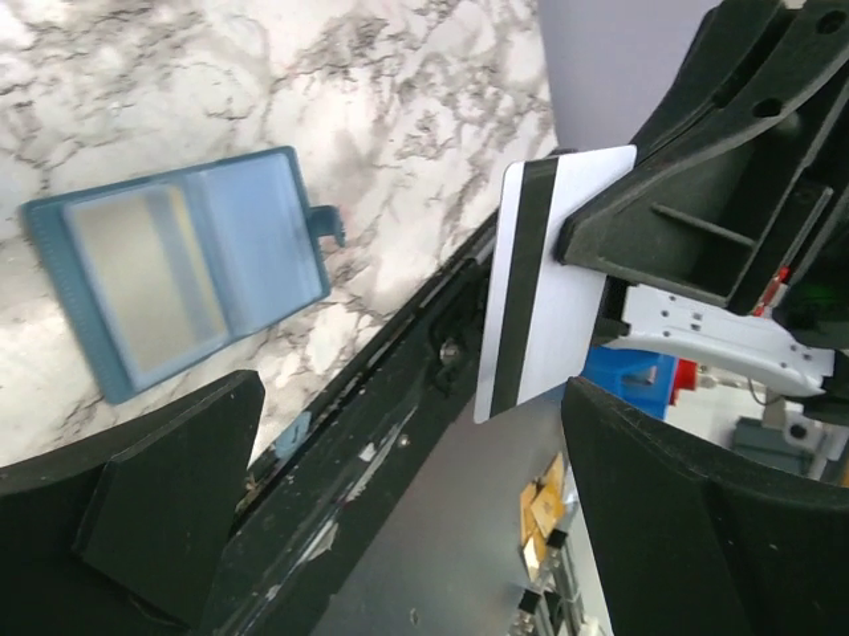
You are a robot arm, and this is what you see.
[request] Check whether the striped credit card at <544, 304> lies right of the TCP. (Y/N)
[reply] Y
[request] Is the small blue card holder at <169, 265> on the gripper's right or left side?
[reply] Left
